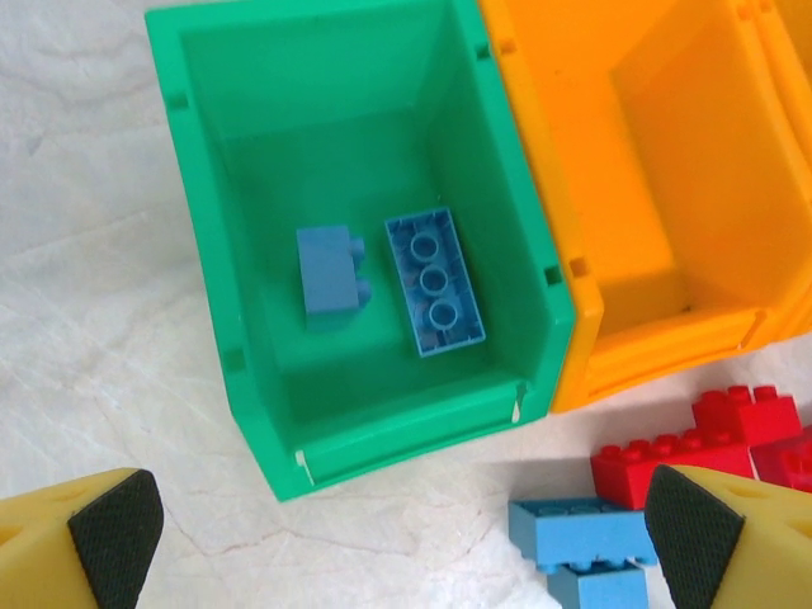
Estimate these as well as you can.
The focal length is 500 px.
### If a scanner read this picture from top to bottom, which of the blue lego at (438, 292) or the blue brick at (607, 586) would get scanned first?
the blue lego

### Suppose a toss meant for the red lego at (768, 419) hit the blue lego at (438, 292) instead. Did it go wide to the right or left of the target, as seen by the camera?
left

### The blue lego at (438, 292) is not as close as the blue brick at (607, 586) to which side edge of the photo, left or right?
right

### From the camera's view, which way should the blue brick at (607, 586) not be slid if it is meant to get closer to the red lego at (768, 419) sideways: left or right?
left

